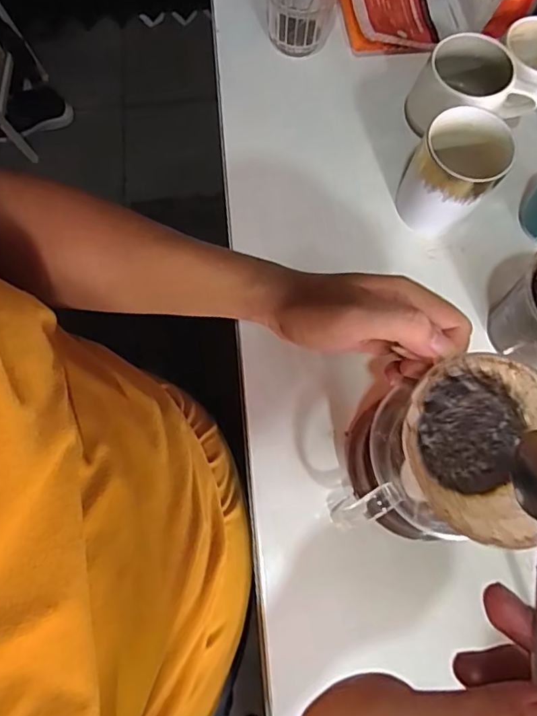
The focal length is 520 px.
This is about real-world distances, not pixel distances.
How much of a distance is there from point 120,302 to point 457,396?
22.6 centimetres

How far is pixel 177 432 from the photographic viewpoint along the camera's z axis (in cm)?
36.0

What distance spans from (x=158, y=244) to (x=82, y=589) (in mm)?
192

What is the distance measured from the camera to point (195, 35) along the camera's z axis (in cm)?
170.2

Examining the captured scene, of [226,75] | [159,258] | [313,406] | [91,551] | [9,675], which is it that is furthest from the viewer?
[226,75]

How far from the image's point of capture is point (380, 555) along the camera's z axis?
1.397 feet

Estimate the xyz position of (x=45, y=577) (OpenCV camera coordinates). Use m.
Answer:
(-0.091, 0.085, 0.231)

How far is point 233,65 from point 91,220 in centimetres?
31.0

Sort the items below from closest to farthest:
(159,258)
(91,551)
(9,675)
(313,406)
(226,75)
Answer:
(9,675) < (91,551) < (159,258) < (313,406) < (226,75)

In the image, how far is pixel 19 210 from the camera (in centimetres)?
31.9

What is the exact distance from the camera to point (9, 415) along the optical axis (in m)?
0.210

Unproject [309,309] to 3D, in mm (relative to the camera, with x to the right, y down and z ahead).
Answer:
(23, -32, 298)

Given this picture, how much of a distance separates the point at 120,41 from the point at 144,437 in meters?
1.976

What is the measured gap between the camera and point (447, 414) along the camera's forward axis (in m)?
0.299

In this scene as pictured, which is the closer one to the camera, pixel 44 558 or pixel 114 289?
pixel 44 558

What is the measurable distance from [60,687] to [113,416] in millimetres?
125

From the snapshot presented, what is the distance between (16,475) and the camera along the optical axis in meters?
0.211

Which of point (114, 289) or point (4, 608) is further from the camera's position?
point (114, 289)

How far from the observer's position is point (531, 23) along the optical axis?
480 mm

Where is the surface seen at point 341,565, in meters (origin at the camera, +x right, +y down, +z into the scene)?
(0.054, 0.147, 0.430)

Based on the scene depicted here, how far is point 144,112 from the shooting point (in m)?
1.550

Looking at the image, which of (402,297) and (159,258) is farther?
(159,258)

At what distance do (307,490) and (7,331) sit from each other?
28.1 cm
